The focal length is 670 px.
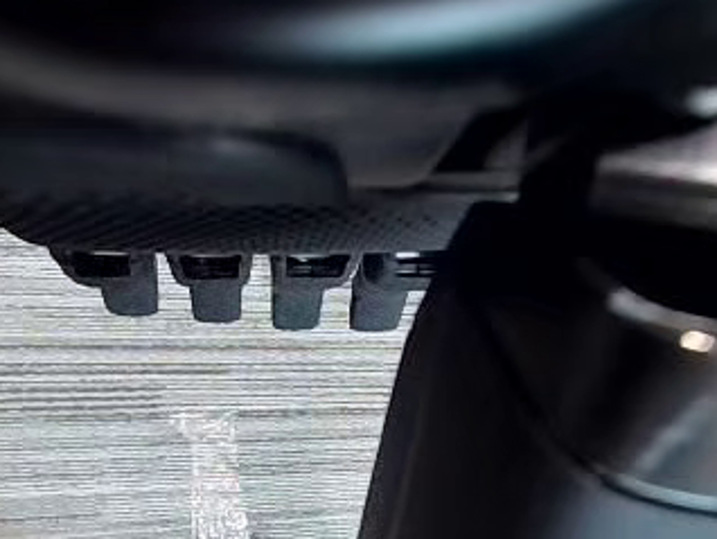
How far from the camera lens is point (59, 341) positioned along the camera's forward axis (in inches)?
20.22

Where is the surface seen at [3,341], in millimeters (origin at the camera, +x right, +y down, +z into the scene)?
(-280, 54, 497)

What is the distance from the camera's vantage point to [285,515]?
1.759ft

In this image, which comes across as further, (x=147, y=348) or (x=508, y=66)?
(x=147, y=348)

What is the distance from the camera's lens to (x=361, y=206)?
6.0cm

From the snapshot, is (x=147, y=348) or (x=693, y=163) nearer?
(x=693, y=163)

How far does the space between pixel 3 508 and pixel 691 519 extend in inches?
20.92

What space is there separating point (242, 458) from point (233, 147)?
1.714ft

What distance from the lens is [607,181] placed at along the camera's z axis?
0.157 feet

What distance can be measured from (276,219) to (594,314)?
0.097ft

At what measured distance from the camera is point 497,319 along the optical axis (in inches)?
1.90

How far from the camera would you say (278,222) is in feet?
0.207

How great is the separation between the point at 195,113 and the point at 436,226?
2.5 cm

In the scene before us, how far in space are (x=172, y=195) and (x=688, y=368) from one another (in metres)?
0.039

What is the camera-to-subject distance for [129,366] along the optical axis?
528 millimetres

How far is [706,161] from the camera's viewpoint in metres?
0.048

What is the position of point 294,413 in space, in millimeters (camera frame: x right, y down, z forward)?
(-55, 125, 569)

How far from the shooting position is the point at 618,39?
4.5 cm

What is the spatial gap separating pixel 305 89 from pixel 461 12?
0.010 m

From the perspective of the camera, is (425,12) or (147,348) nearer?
(425,12)

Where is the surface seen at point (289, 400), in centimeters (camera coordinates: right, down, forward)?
(-6.0, 11.3, 57.2)
